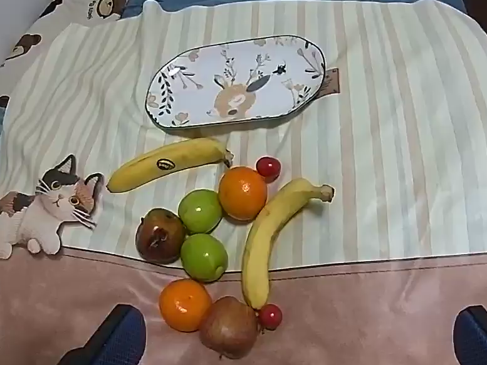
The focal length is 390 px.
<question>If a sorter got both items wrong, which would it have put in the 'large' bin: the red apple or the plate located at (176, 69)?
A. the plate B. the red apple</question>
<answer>B.</answer>
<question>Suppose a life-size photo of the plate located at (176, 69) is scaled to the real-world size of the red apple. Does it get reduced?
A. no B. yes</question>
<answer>B.</answer>
